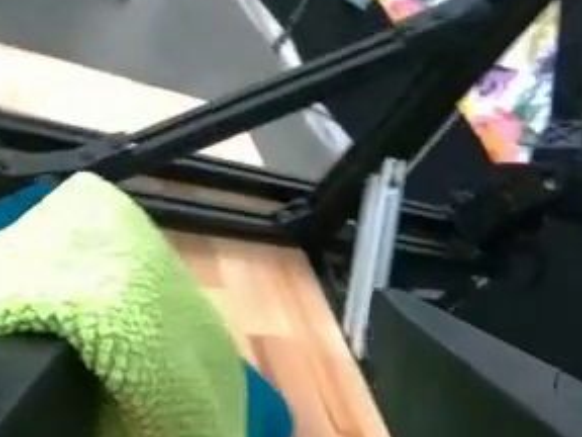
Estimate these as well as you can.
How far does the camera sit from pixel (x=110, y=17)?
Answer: 95.3 inches
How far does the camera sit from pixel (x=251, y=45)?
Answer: 117.2 inches
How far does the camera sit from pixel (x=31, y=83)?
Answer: 19.7 inches
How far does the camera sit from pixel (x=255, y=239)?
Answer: 21.4 inches
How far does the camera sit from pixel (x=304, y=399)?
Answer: 17.7 inches
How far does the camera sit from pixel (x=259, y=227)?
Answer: 21.1 inches
